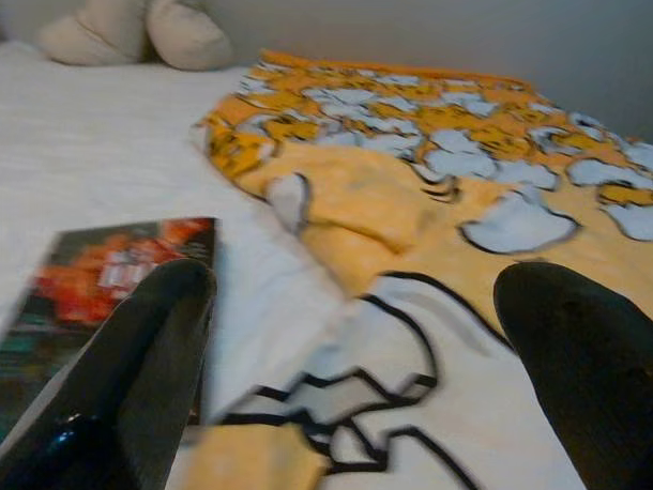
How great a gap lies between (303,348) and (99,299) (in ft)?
0.504

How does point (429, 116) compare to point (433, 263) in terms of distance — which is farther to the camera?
point (429, 116)

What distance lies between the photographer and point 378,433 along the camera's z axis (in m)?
0.213

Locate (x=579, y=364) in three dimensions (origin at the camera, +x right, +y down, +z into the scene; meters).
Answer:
(0.043, 0.020, 0.074)

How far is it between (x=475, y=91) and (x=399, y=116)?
13.19 inches

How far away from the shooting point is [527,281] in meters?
0.092

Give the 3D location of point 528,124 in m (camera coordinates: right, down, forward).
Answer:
(0.382, -0.228, 0.817)

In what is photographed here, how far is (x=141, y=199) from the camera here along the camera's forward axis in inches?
18.80

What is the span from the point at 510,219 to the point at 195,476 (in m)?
0.299

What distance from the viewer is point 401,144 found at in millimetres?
669

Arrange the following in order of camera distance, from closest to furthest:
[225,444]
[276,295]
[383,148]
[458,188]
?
[225,444] < [276,295] < [458,188] < [383,148]

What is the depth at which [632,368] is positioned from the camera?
0.063 meters

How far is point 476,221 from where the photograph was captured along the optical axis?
362 millimetres

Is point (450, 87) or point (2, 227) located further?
point (450, 87)

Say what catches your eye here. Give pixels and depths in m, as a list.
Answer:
- book (91,299): 0.314 m

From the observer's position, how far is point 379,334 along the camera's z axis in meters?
0.258

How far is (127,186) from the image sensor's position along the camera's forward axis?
0.506 meters

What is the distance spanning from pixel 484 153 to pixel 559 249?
372mm
